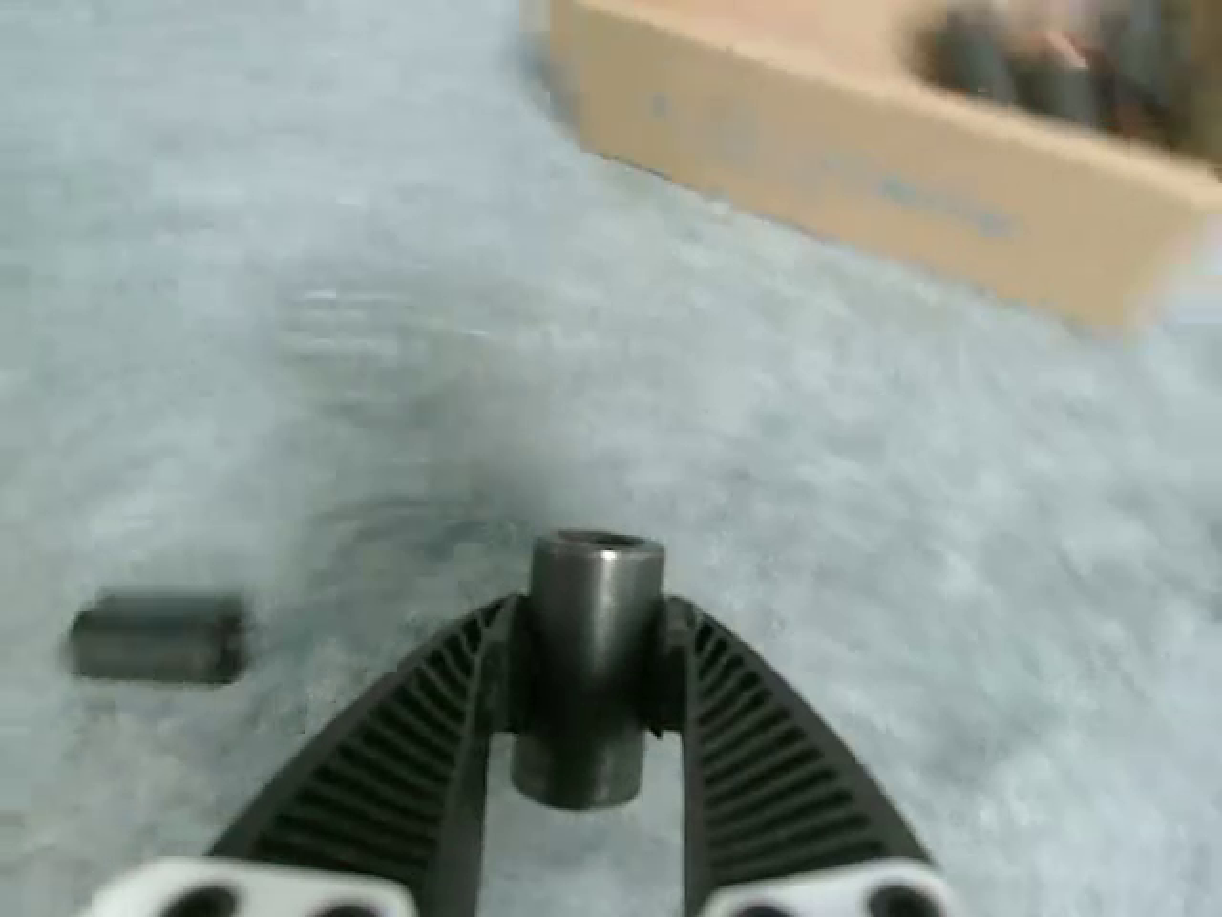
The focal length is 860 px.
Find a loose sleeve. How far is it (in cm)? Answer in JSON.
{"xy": [159, 640], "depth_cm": 18.8}
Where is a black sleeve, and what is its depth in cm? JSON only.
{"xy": [594, 575], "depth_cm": 11.0}
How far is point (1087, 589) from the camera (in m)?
0.19
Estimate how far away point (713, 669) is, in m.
0.11
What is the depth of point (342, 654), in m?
0.20
